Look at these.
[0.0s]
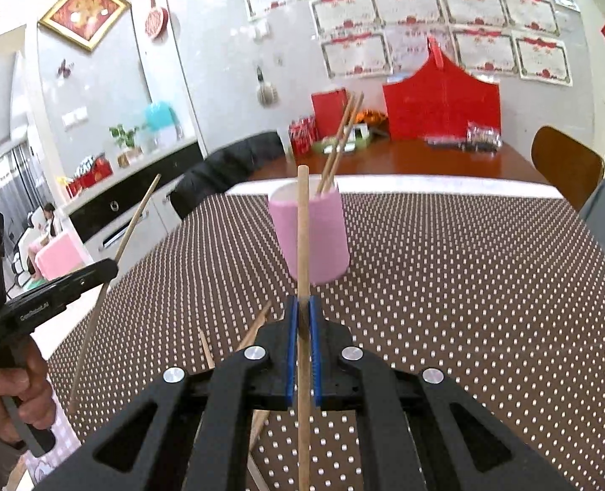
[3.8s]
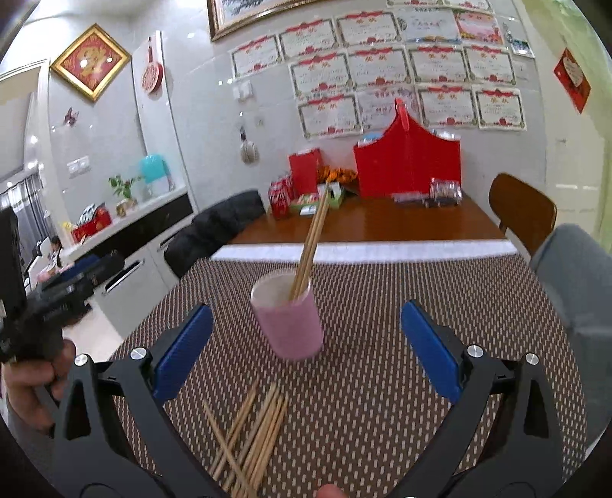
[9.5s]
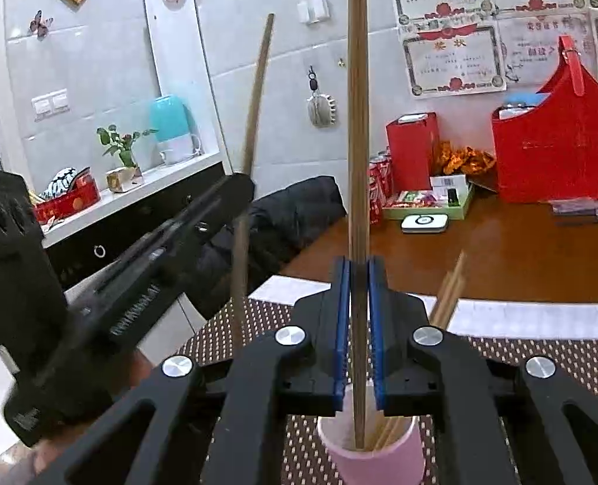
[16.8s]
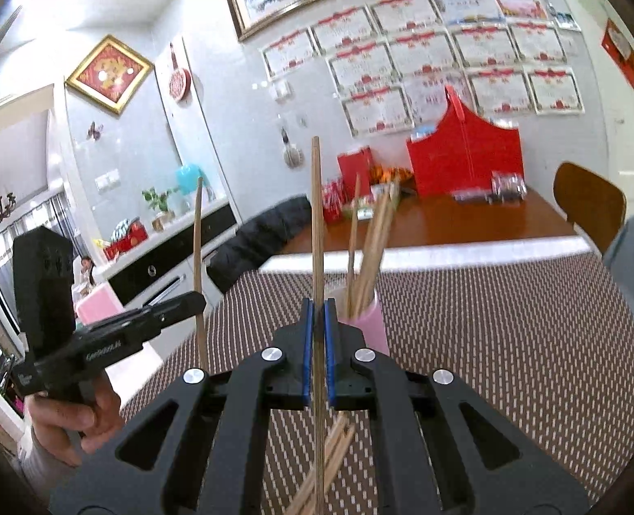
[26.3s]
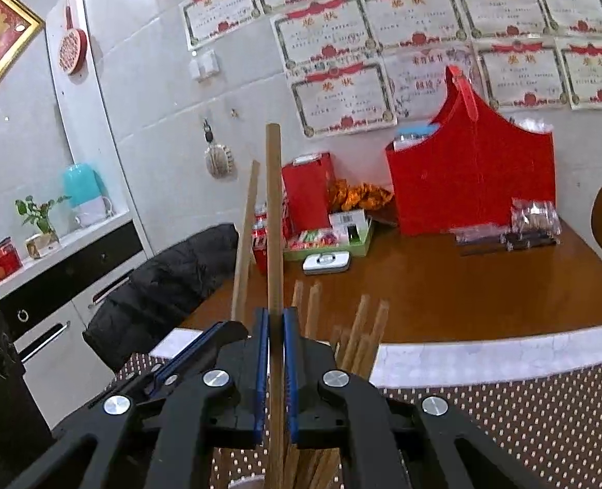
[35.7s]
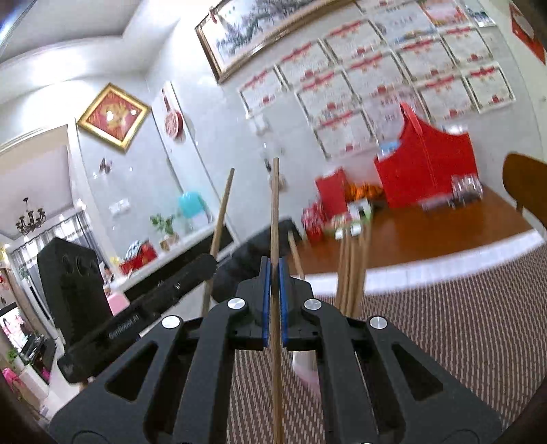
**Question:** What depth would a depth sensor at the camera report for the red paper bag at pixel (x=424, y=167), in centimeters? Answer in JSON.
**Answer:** {"result_cm": 59.6}

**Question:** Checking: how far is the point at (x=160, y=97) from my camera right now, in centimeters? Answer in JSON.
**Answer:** {"result_cm": 135.1}

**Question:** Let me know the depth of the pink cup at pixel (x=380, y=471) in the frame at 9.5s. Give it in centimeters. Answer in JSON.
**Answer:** {"result_cm": 24.6}

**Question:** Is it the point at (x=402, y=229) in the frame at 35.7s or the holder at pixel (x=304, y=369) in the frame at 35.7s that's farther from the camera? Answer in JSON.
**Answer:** {"result": "point at (x=402, y=229) in the frame at 35.7s"}

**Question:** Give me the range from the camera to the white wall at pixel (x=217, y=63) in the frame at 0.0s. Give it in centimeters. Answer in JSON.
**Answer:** {"result_cm": 104.9}

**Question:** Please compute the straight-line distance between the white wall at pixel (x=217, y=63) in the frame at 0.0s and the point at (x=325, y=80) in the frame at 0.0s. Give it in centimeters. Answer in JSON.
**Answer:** {"result_cm": 60.2}

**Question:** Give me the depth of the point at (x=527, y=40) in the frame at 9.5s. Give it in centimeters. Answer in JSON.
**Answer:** {"result_cm": 67.1}

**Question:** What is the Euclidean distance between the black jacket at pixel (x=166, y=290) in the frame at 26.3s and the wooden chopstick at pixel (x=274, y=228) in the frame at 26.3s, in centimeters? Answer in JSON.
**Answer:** {"result_cm": 60.4}

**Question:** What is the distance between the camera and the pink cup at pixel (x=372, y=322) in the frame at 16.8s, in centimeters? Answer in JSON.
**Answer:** {"result_cm": 25.4}

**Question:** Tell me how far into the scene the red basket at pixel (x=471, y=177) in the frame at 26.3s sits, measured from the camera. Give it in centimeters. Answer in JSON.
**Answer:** {"result_cm": 60.9}

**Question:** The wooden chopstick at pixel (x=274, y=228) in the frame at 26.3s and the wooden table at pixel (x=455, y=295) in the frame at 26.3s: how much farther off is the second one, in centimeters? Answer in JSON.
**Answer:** {"result_cm": 32.1}

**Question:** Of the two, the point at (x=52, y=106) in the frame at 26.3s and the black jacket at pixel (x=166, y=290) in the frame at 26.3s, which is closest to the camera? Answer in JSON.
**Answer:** {"result": "black jacket at pixel (x=166, y=290) in the frame at 26.3s"}

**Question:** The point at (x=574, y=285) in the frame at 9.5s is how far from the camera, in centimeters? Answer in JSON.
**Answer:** {"result_cm": 43.3}

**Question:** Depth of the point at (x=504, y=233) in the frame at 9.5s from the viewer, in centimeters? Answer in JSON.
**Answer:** {"result_cm": 63.4}

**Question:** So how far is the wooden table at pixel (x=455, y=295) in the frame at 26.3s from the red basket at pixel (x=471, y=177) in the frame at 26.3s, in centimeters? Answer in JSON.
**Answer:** {"result_cm": 29.0}

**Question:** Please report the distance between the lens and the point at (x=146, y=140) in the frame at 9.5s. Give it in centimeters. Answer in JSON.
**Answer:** {"result_cm": 137.4}

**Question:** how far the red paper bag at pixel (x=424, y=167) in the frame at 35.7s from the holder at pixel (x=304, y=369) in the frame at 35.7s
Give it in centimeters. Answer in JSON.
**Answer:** {"result_cm": 72.1}

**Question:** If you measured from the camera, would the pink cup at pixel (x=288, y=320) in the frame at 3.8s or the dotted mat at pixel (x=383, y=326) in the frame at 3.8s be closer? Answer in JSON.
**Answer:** {"result": "pink cup"}

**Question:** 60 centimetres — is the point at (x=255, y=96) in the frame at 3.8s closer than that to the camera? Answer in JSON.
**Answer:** {"result": false}

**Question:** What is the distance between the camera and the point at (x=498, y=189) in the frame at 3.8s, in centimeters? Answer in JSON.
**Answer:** {"result_cm": 67.4}

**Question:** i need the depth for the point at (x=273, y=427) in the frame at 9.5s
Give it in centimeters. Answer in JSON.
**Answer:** {"result_cm": 6.0}

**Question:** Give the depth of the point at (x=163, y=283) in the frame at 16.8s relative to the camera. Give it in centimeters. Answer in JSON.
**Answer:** {"result_cm": 105.6}

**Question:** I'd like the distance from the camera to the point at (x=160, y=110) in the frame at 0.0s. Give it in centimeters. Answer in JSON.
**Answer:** {"result_cm": 121.6}

